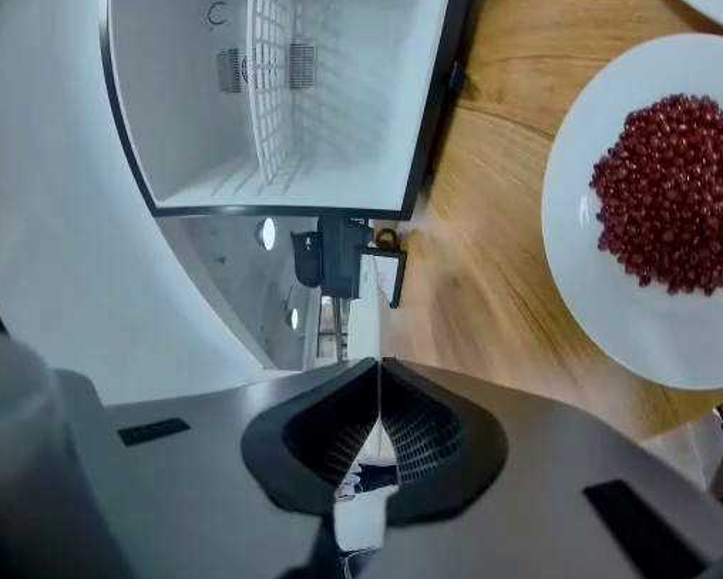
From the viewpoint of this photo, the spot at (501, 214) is 159 millimeters away.
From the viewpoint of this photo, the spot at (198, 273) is 1658 millimeters away.
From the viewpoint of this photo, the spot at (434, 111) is 196 millimeters away.
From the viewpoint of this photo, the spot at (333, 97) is 320 millimeters away.
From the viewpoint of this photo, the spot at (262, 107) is 230 millimeters away.
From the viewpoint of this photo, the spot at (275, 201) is 291 millimeters away.
